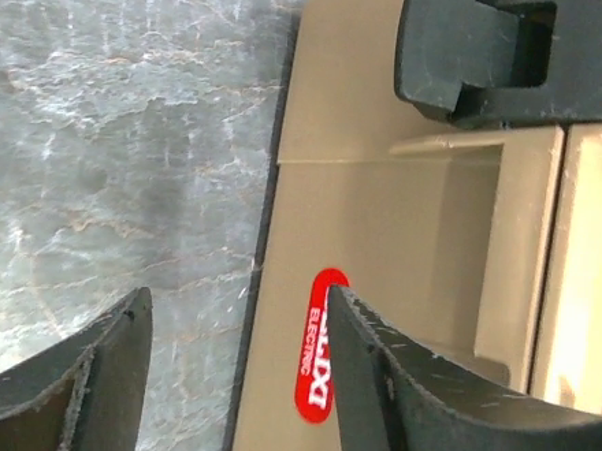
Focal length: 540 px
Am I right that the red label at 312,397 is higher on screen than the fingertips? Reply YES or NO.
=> NO
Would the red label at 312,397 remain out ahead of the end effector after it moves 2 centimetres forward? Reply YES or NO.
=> YES
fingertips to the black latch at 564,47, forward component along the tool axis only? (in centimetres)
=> ~7.7 centimetres
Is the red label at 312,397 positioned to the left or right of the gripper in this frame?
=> right
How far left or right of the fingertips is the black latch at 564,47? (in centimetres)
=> right by 10.6 centimetres
